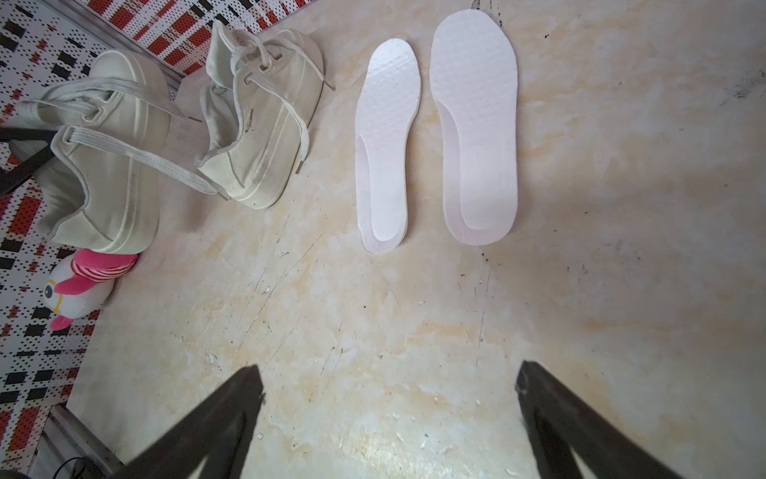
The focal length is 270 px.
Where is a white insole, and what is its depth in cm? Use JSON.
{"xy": [474, 74], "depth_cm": 26.6}
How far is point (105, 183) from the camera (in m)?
0.330
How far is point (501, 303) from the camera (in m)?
0.205
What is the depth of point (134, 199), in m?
0.352
